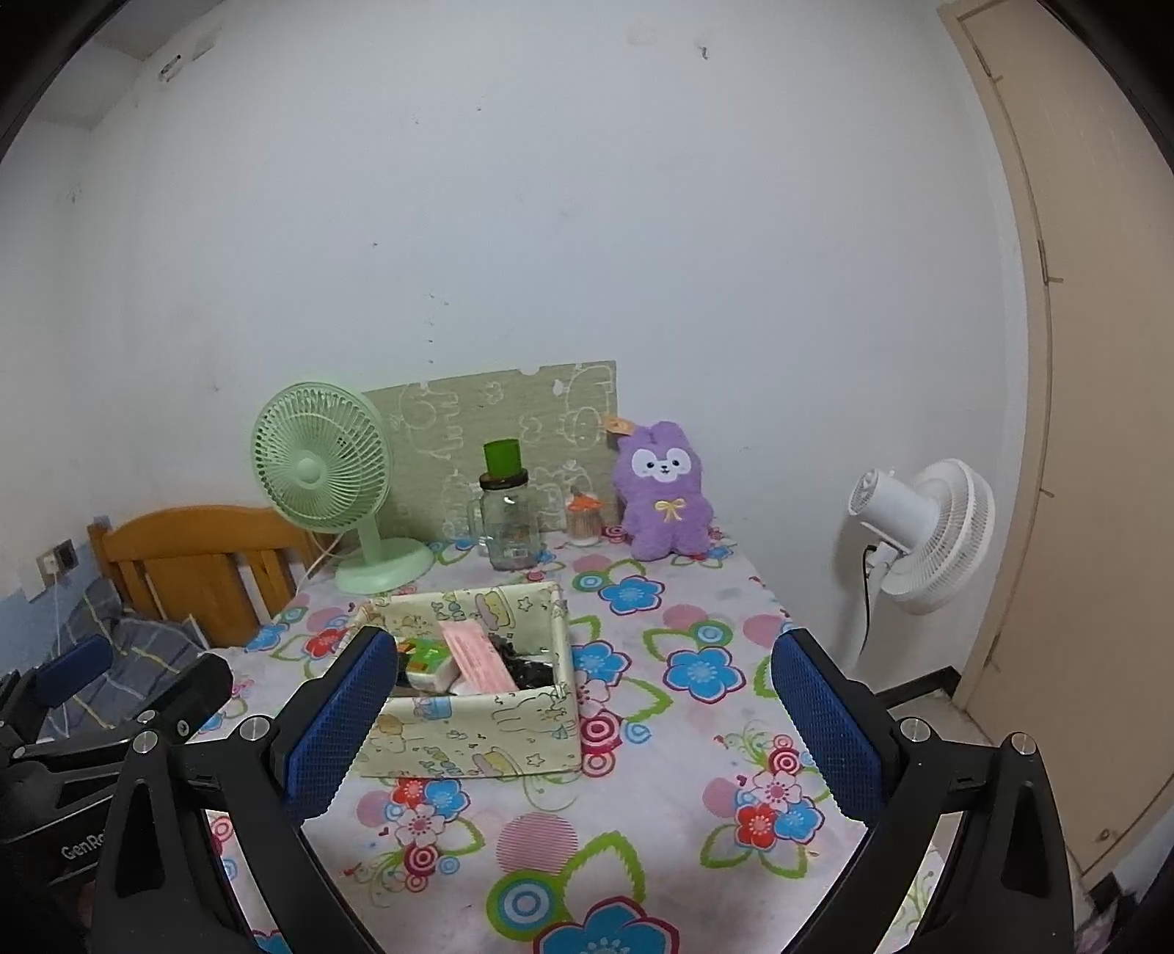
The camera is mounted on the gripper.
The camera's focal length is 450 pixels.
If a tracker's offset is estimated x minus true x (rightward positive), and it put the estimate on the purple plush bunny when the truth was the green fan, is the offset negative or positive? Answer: Positive
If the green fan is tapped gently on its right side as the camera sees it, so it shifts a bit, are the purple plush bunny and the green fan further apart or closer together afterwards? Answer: Further apart
